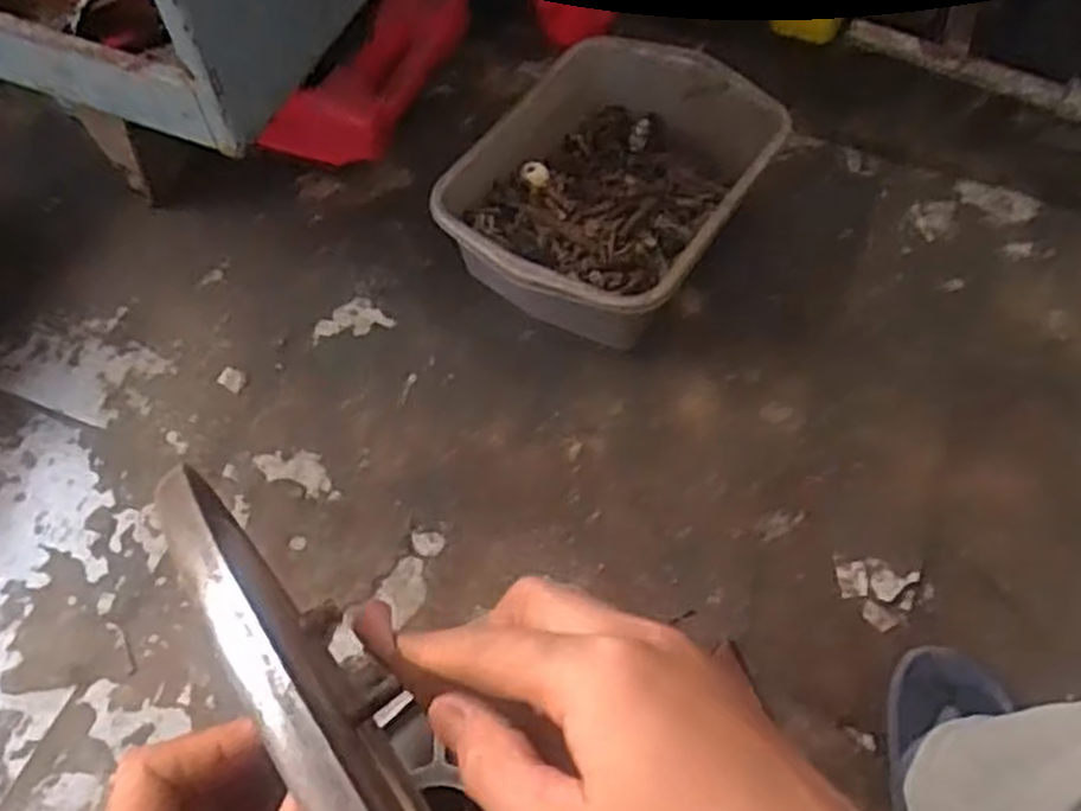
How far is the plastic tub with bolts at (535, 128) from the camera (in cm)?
98.6
